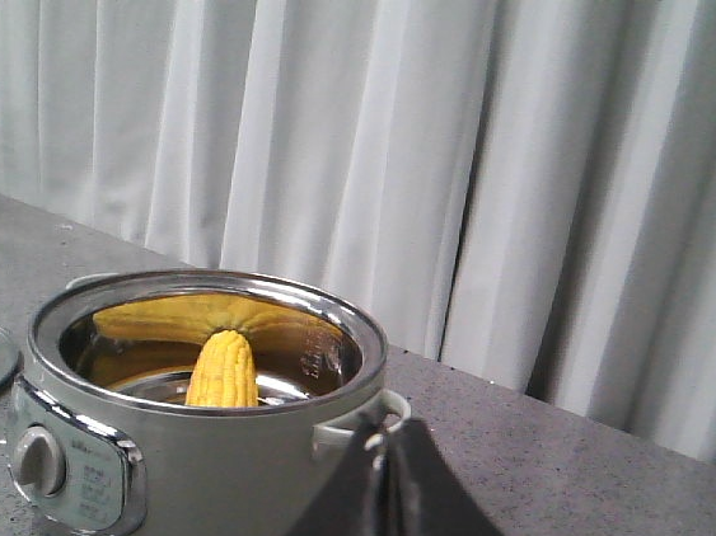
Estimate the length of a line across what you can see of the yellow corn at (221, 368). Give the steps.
Real size ≈ 4.4 cm
Edge pixels: (193, 368), (254, 368)
Apparent size = 254 - 193 = 61 px
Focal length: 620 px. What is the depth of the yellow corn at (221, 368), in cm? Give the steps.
Distance = focal length * real size / apparent size = 620 * 4.4 / 61 = 44.7 cm
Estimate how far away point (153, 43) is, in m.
0.94
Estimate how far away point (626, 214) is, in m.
0.65
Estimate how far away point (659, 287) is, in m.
0.68
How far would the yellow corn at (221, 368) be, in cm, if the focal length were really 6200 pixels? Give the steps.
Distance = focal length * real size / apparent size = 6200 * 4.4 / 61 = 447.2 cm
